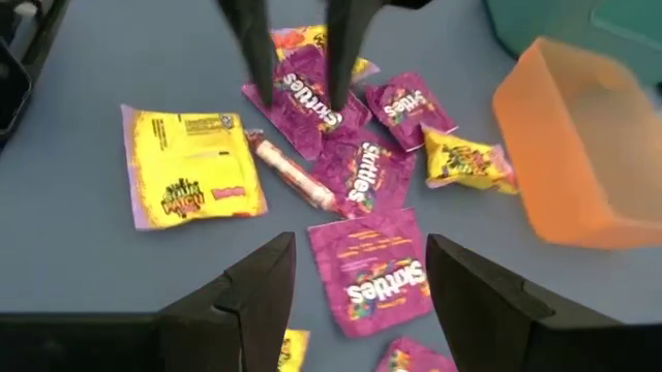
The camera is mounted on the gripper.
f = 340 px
Q: Of the two objects the orange bin located at (582, 92) and the yellow packet located at (193, 181), which is at the greater distance from the gripper's fingertips?
A: the orange bin
Q: The orange bin located at (582, 92) is where the magenta packet located at (368, 247) has to end up. Which way does it move, left or right?
A: right
Q: Measured from the camera, is the orange bin located at (582, 92) closer or farther than the magenta packet located at (368, 247)?
A: farther
